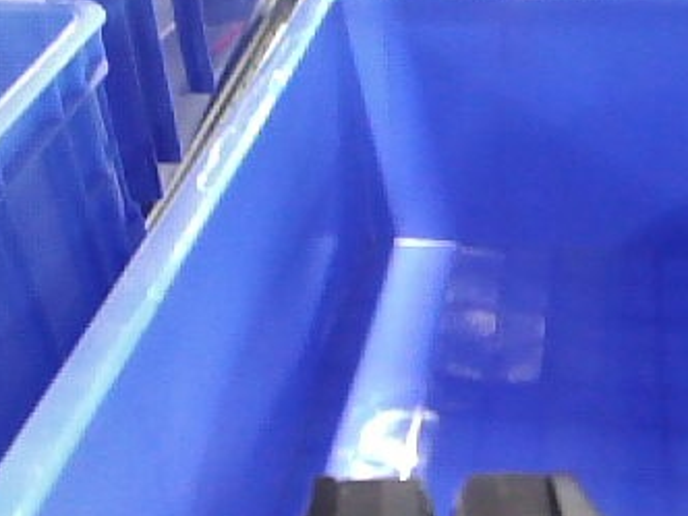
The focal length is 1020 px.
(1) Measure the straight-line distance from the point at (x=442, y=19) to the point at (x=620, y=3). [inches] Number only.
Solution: 3.8
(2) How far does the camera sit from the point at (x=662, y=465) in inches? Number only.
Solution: 18.9
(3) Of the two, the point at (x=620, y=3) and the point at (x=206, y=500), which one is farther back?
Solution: point at (x=620, y=3)
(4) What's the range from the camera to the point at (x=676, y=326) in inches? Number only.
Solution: 22.2
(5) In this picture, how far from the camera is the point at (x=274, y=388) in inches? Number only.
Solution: 19.1
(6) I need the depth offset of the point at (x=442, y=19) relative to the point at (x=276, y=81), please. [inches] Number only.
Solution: 3.3
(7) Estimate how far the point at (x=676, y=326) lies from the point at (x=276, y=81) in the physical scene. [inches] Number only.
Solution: 10.3
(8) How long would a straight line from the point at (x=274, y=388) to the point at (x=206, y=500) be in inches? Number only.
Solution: 3.5
